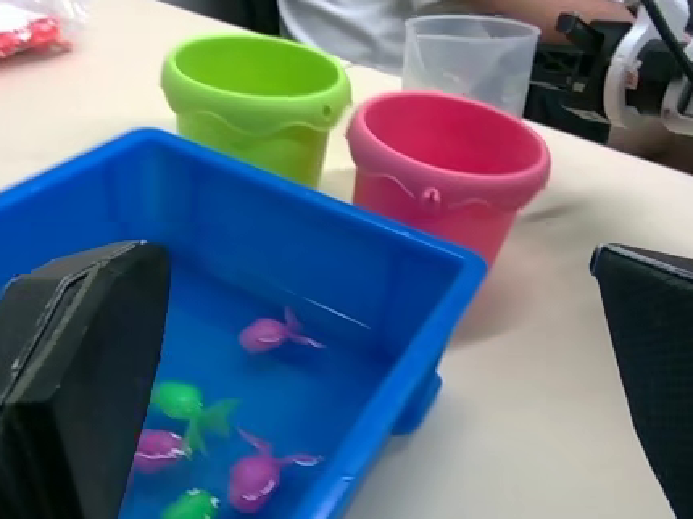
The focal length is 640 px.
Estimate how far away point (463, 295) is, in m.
0.253
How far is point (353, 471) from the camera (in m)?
0.191
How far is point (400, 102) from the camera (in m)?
0.376
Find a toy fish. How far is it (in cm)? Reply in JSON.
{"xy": [255, 473], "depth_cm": 24.4}
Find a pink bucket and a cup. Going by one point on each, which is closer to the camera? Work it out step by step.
Pink bucket: at (492, 158), depth ≈ 37.9 cm
Cup: at (492, 70), depth ≈ 43.0 cm
Comparison: 37.9 < 43.0
Answer: pink bucket
